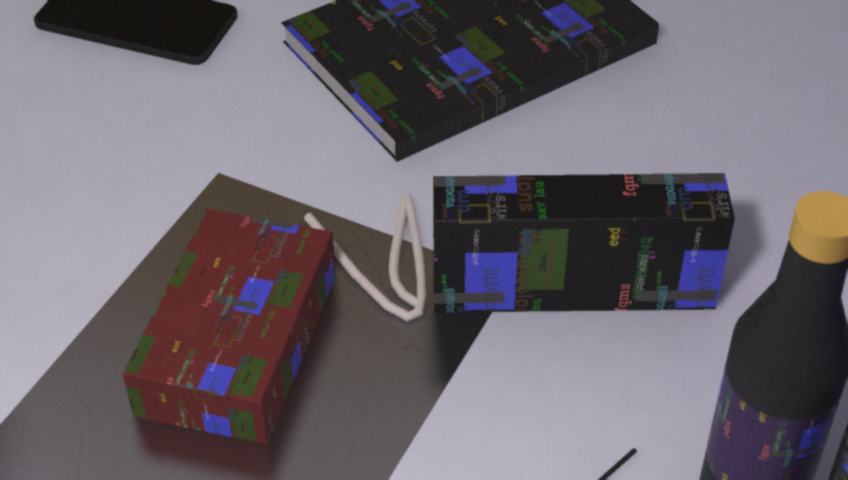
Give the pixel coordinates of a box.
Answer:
(232, 326)

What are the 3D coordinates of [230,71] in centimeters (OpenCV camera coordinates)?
(-14.6, -12.7, 109.2)

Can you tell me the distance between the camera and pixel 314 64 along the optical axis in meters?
1.084

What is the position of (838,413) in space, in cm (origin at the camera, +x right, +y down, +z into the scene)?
(24.9, 10.4, 86.7)

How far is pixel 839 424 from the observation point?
86.2 centimetres

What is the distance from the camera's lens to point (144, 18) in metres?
1.124

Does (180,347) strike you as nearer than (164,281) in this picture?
Yes

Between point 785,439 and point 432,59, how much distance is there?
44.6 cm

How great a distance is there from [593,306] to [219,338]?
238 millimetres

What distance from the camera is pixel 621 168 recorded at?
101.6cm

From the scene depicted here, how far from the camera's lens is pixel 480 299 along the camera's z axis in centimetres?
91.4

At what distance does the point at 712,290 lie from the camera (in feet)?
2.986

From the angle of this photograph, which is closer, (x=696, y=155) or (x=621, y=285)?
(x=621, y=285)

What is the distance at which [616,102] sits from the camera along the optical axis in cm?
106.4

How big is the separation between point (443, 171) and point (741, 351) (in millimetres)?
345

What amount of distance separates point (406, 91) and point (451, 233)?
0.671ft

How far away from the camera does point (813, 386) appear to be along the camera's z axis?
70.5cm
